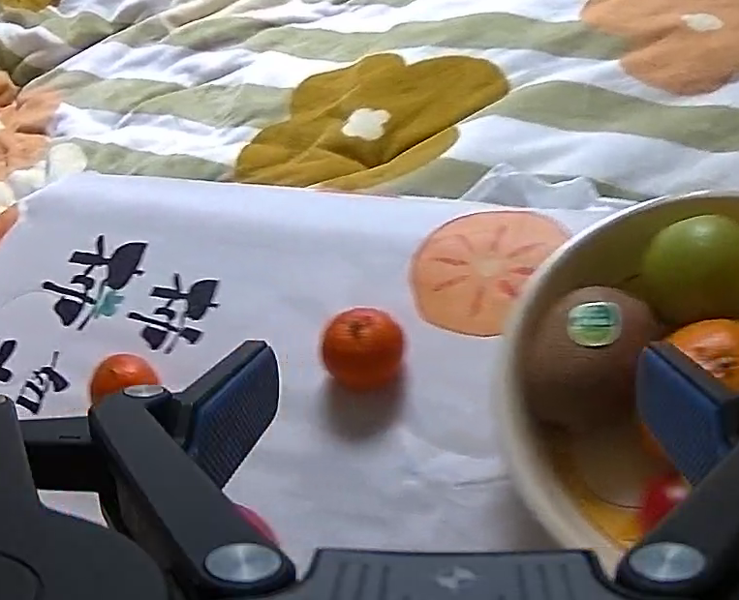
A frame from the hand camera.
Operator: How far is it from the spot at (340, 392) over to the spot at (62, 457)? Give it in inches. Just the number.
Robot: 9.7
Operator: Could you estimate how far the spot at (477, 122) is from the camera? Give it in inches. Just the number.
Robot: 27.4
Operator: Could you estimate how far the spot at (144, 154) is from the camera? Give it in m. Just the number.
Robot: 0.834
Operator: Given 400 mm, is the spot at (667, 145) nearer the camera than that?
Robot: no
